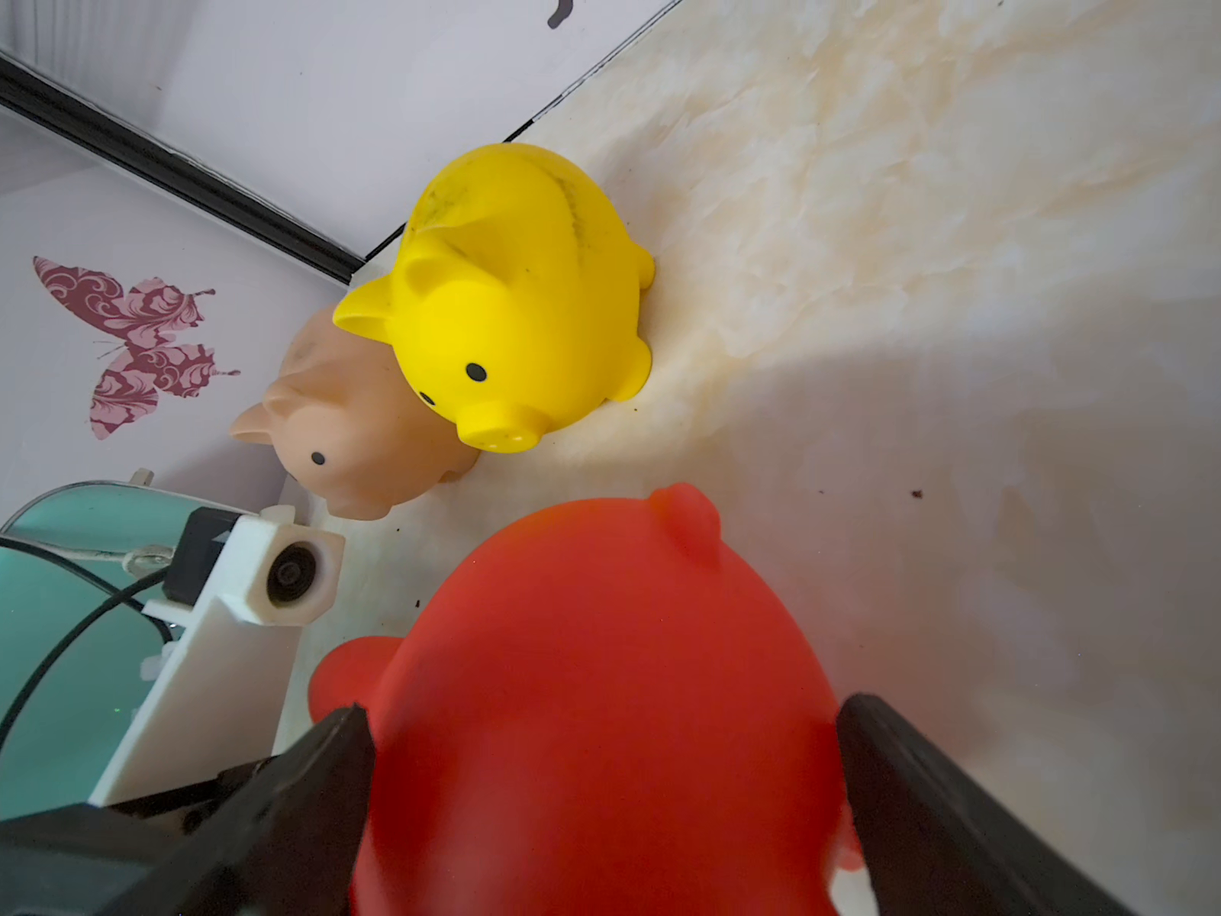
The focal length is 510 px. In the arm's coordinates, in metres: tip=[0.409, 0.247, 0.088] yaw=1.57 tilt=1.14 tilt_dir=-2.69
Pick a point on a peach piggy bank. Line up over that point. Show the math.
Peach piggy bank: pixel (345, 443)
Where the gripper would land: (610, 733)
Offset right in the picture ≈ -0.180 m
Offset up in the picture ≈ 0.120 m
Picture right, in the arm's axes = (cos(yaw), sin(yaw)) = (cos(1.57), sin(1.57)) = (0.001, 1.000)
Picture up, in the arm's axes = (-sin(yaw), cos(yaw)) = (-1.000, 0.001)
Move = offset right · picture right + offset up · picture up = -0.180 · (0.001, 1.000) + 0.120 · (-1.000, 0.001) = (-0.120, -0.180) m
Goal = tip + move = (0.409, 0.247) + (-0.120, -0.180) = (0.289, 0.067) m
Distance to move = √((-0.120)² + (-0.180)²) = 0.216 m
Already lined up (within 0.02 m)? 0.216 ≥ 0.02, so no
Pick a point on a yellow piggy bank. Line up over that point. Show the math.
Yellow piggy bank: pixel (520, 301)
Where the gripper would land: (610, 733)
Offset right in the picture ≈ -0.041 m
Offset up in the picture ≈ 0.123 m
Picture right, in the arm's axes = (cos(yaw), sin(yaw)) = (cos(1.57), sin(1.57)) = (0.001, 1.000)
Picture up, in the arm's axes = (-sin(yaw), cos(yaw)) = (-1.000, 0.001)
Move = offset right · picture right + offset up · picture up = -0.041 · (0.001, 1.000) + 0.123 · (-1.000, 0.001) = (-0.123, -0.041) m
Goal = tip + move = (0.409, 0.247) + (-0.123, -0.041) = (0.286, 0.206) m
Distance to move = √((-0.123)² + (-0.041)²) = 0.130 m
Already lined up (within 0.02 m)? 0.130 ≥ 0.02, so no
